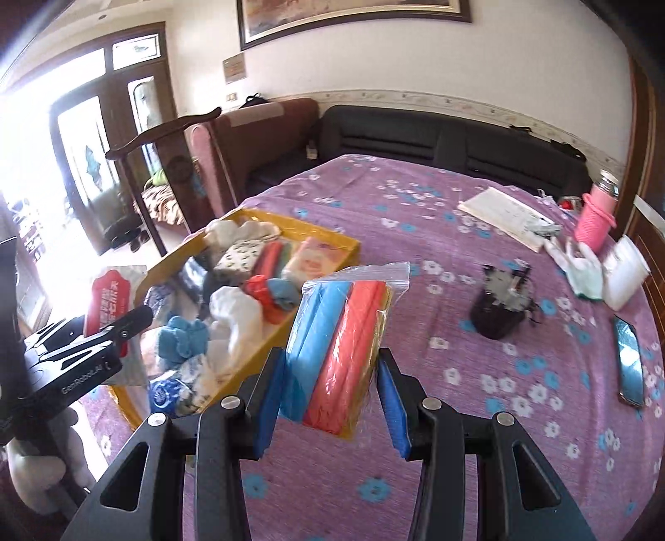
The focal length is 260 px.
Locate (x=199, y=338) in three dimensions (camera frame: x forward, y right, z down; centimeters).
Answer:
(23.1, -13.0, 5.2)

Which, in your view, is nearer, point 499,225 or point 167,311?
point 167,311

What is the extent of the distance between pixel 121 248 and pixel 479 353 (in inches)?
121.28

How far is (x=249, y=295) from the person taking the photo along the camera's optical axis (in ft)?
0.854

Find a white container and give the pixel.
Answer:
(625, 276)

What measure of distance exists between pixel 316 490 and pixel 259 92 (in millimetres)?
2559

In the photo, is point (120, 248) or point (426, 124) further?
point (120, 248)

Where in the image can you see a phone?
(629,360)

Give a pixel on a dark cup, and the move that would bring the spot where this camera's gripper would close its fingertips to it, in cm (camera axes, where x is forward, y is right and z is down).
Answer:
(501, 306), offset (8.0, 16.9, -1.8)

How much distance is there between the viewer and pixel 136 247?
6.584ft

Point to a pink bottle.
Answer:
(594, 220)

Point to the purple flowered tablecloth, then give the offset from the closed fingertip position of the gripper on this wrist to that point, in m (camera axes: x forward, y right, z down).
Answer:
(471, 396), offset (0.067, 0.133, 0.065)

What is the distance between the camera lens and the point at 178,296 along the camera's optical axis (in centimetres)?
30.9

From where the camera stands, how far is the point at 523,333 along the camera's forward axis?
9.25 inches

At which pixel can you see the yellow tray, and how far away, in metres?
(332, 235), 0.331 metres

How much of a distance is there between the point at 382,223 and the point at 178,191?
0.735 meters

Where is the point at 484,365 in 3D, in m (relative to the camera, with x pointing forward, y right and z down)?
(0.217, 0.159, 0.079)

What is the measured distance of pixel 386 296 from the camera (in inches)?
5.02

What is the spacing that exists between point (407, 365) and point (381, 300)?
13.3 centimetres

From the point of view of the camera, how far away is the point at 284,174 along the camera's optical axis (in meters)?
1.375

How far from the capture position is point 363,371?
107 millimetres

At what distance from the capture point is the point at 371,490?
14.8 cm

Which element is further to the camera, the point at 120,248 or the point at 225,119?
the point at 120,248
